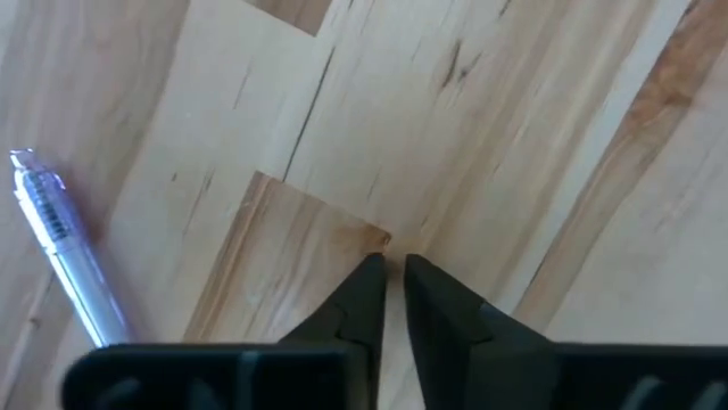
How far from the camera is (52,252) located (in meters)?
0.102

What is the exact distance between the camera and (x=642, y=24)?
99mm

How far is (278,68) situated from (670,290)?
5.26 inches

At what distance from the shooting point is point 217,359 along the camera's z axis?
0.034m

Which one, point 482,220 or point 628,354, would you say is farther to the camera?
point 482,220

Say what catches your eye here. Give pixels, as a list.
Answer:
- clear purple pen (63, 256)

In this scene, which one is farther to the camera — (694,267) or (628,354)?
(694,267)

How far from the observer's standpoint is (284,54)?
98 millimetres

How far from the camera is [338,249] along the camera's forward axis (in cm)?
10.7

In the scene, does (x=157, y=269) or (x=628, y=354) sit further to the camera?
(x=157, y=269)

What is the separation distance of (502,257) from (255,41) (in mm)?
92

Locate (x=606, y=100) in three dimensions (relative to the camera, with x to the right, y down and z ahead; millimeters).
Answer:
(67, -30, 102)

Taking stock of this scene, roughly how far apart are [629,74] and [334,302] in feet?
0.331

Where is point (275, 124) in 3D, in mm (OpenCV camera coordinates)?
(-25, -23, 101)

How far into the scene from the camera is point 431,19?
9.8 cm

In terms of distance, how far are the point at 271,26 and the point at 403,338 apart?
0.096 metres

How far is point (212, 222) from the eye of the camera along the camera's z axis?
0.345 feet

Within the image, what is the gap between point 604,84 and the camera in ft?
0.333
